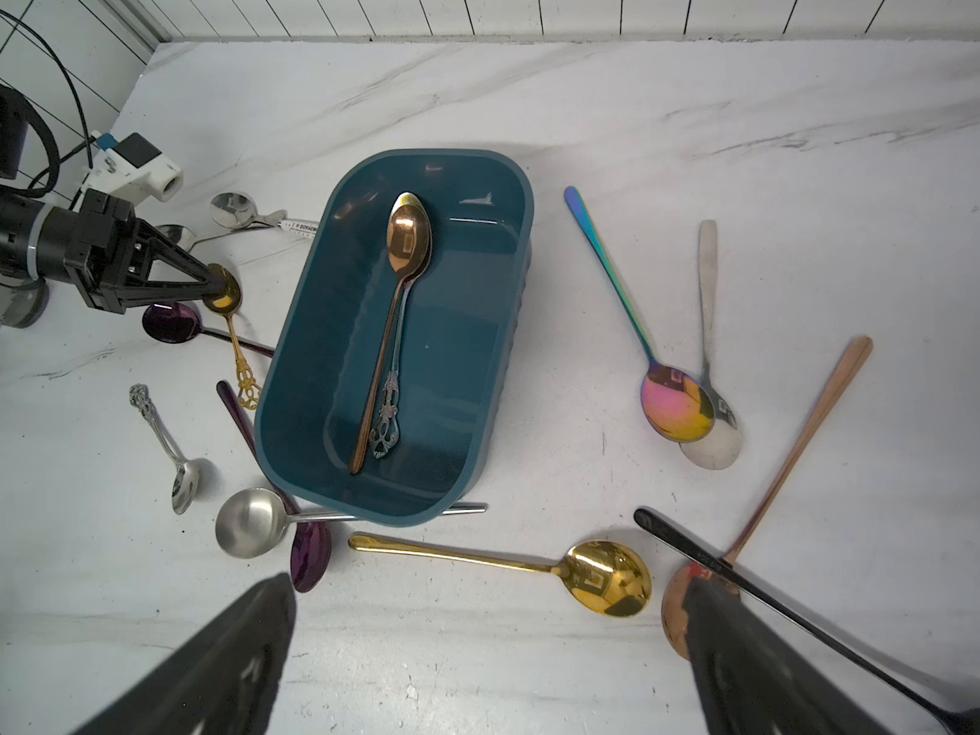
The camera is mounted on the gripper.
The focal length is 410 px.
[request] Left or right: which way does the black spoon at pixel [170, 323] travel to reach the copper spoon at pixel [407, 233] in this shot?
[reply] Right.
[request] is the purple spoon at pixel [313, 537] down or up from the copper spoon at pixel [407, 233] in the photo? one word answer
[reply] Down.
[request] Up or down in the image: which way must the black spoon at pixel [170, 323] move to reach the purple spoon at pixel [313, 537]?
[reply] Down.
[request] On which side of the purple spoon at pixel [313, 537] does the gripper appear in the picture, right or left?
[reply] Right.
